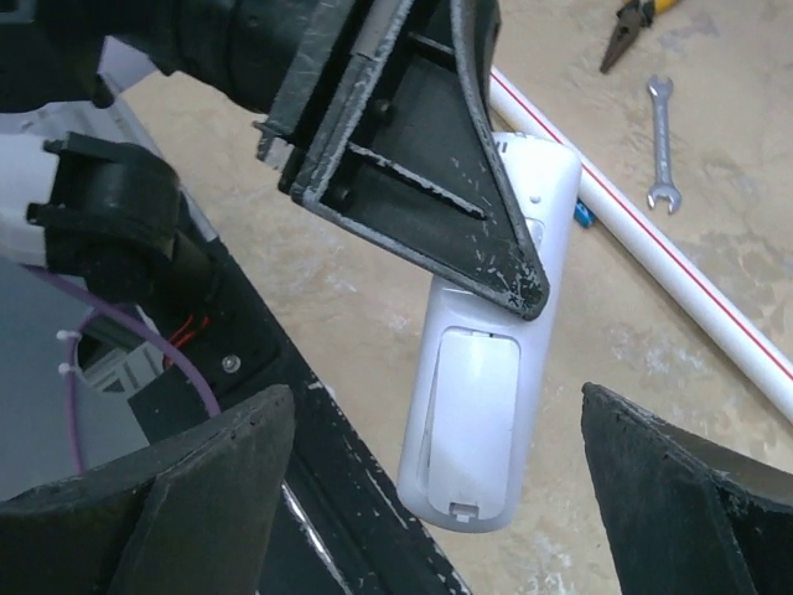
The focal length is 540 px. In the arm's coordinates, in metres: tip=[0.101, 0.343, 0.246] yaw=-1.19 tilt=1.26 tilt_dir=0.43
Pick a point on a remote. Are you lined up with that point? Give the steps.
Remote: pixel (478, 410)
Spot straight below the gripper: (453, 428)
Error right in the image ≈ 0.009 m
Error up in the image ≈ 0.005 m
Image right, in the arm's axes = (cos(yaw), sin(yaw)) = (cos(-1.19), sin(-1.19)) = (0.372, -0.928)
Image up, in the arm's axes = (-sin(yaw), cos(yaw)) = (0.928, 0.372)
Move = error right * image right + error up * image up = 0.009 * (0.372, -0.928) + 0.005 * (0.928, 0.372) = (0.008, -0.006) m
Goal = tip + move = (0.101, 0.343) + (0.008, -0.006) = (0.109, 0.337) m
Length of the move = sqrt(0.008^2 + (-0.006)^2) = 0.010 m
Lined up (within 0.02 m)? 0.010 < 0.02, so yes
